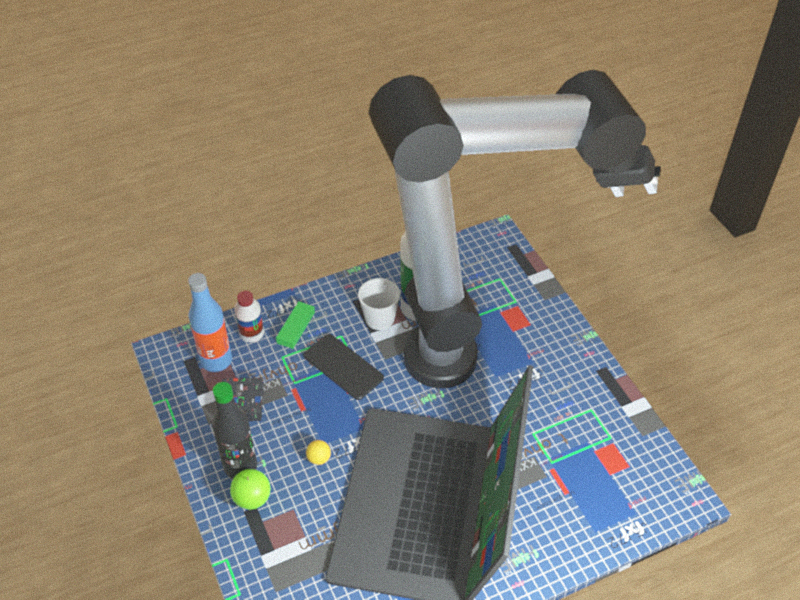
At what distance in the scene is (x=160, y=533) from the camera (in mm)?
2588

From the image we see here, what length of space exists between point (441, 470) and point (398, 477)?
76 millimetres

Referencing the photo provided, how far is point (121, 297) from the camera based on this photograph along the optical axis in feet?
10.161

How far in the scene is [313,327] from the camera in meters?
1.961

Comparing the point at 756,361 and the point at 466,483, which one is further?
the point at 756,361

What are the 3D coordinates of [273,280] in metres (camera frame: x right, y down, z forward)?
(-0.396, -0.061, 3.140)

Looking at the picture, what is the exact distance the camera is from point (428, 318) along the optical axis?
5.702 feet

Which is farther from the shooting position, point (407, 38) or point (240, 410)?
point (407, 38)

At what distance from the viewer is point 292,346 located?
6.305ft

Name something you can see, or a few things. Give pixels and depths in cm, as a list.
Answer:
- ball (318, 452): 173.5 cm
- bottle (232, 433): 163.7 cm

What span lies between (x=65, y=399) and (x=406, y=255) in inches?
56.93

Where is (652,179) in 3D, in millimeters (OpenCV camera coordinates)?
(415, -198, 1648)

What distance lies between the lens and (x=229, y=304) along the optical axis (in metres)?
3.078

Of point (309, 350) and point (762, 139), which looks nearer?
point (309, 350)

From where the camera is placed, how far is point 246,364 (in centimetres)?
190.4

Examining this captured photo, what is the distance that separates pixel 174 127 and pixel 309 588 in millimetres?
2363

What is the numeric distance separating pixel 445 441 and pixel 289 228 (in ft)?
5.385

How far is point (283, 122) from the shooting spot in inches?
142.69
